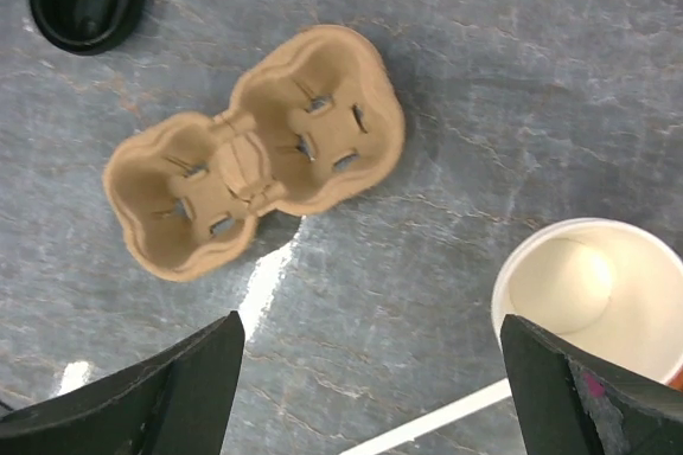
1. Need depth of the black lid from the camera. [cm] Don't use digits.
thirty-five centimetres
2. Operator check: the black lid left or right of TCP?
left
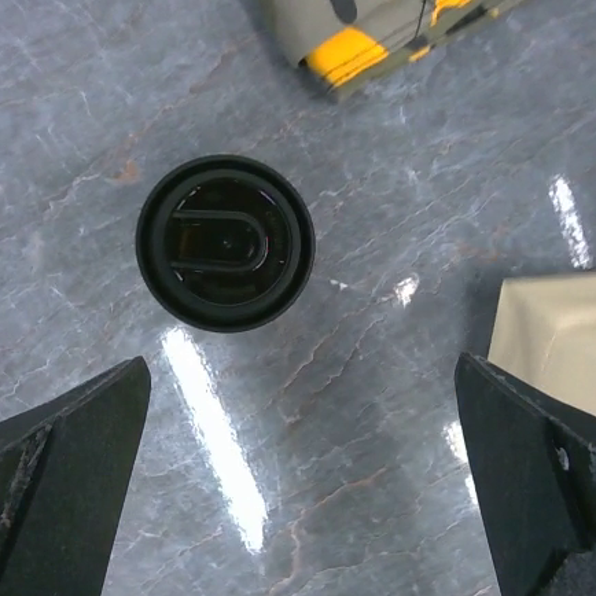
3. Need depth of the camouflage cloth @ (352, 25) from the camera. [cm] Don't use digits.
thirty-two centimetres
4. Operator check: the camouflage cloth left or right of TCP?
right
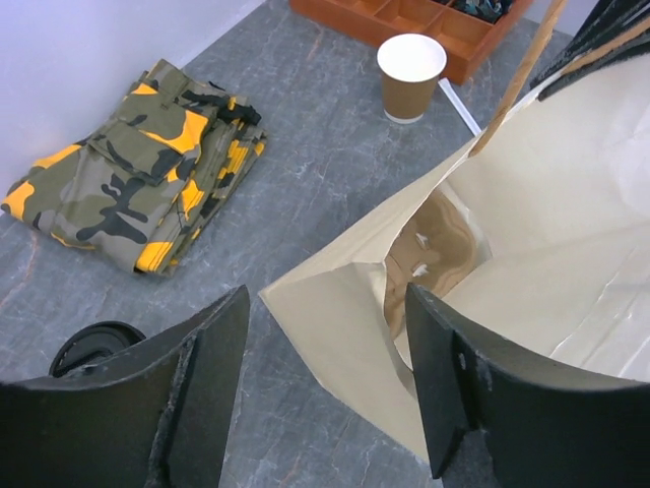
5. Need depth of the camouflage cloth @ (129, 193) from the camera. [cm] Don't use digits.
fifty-one centimetres
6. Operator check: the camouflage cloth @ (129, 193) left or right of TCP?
left
